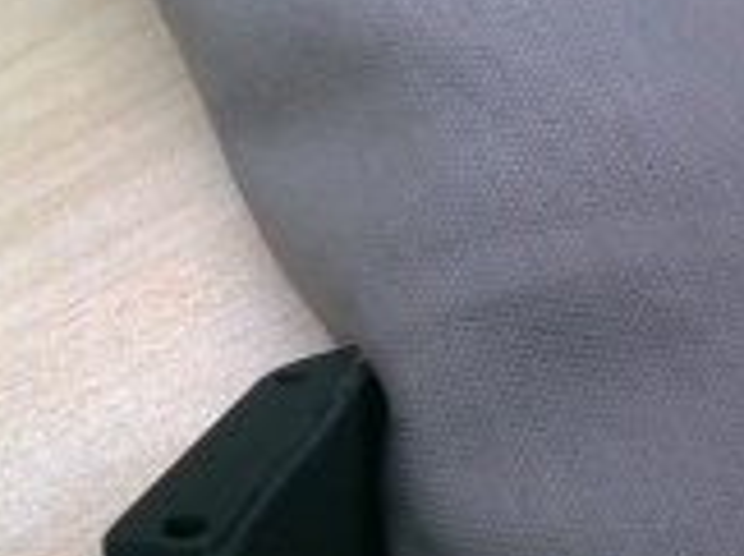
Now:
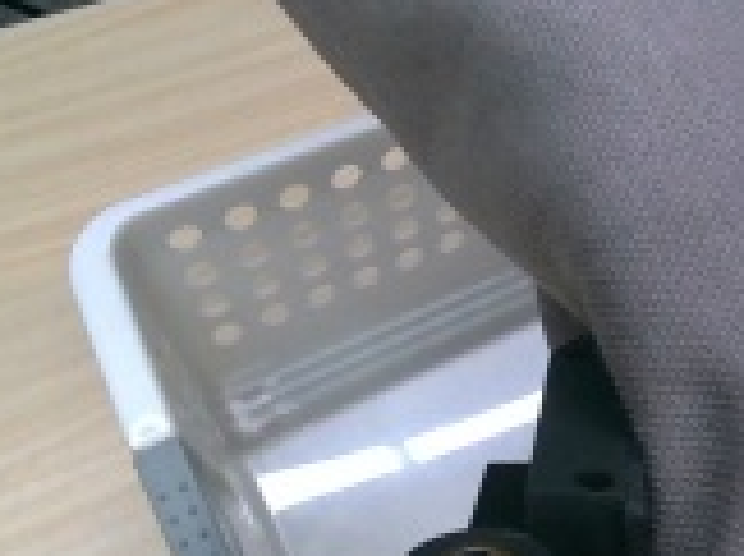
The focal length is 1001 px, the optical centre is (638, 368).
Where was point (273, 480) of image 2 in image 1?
out of view
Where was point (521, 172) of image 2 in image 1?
moved
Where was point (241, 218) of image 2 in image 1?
out of view
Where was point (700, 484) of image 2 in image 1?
moved
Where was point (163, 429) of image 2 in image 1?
out of view
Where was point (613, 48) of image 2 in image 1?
moved
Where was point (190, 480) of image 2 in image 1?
out of view
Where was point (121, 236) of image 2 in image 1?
out of view
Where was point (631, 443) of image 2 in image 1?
on the gripper
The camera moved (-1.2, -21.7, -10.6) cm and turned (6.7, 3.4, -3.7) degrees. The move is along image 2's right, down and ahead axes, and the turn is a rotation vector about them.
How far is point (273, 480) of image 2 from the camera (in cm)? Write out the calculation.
Match in image 1: out of view, so can't triangulate
Estimated depth ≈ 30.3 cm
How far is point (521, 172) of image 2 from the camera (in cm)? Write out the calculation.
Match in image 1: it moved, so can't triangulate
Estimated depth ≈ 8.9 cm
